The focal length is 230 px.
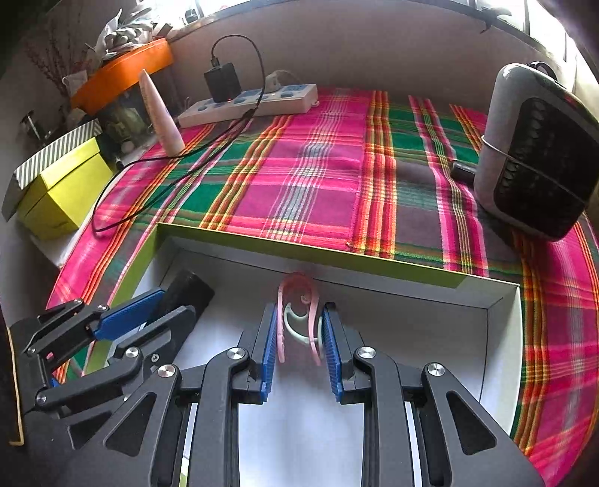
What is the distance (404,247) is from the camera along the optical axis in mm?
146

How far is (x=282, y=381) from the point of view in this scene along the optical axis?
113 mm

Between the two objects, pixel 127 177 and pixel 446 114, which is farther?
pixel 127 177

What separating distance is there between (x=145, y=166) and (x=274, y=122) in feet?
0.723

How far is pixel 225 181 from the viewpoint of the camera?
218 millimetres

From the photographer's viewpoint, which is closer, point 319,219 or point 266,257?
point 266,257

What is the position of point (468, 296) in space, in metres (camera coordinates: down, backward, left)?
(0.026, -0.102, -0.097)

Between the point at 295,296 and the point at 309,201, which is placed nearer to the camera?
the point at 295,296

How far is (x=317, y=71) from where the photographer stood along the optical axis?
0.350 metres

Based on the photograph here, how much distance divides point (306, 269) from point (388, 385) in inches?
3.25

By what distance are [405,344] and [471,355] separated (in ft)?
0.150

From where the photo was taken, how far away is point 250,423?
0.331 feet

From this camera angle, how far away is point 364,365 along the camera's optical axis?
0.241ft

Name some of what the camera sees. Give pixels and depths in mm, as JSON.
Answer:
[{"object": "pink-and-white clip", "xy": [299, 318], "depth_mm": 115}]

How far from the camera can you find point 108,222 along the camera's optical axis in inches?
9.28

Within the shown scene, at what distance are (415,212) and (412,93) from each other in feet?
1.029

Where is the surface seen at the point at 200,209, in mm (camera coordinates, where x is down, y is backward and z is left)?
(-39, -201, 91)

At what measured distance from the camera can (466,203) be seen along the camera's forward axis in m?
0.155
